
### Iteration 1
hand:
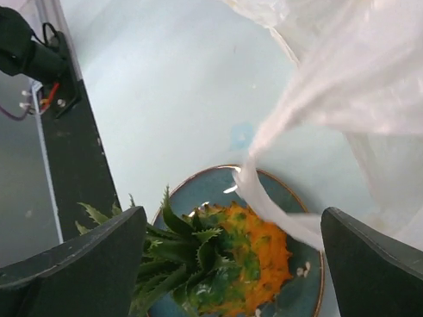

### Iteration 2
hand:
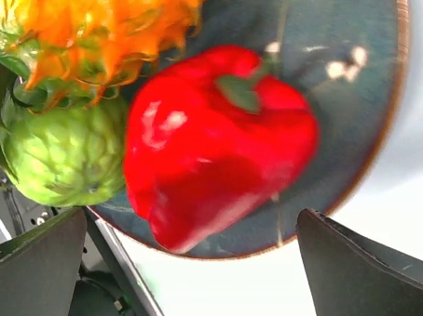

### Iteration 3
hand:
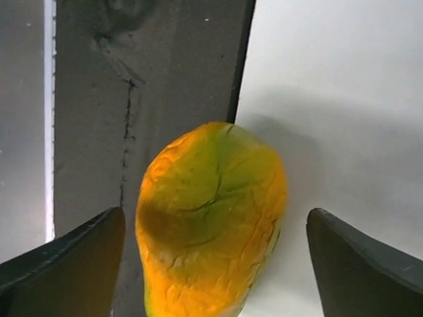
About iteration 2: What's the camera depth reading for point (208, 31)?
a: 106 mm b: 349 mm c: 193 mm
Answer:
c
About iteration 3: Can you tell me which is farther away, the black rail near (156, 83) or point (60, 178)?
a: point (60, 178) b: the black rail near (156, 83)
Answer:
a
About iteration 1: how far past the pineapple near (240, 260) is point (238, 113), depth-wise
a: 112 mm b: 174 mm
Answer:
b
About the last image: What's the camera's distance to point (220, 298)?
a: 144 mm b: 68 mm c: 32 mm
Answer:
a
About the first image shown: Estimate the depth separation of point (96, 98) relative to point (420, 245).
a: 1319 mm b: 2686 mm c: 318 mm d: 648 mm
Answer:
c
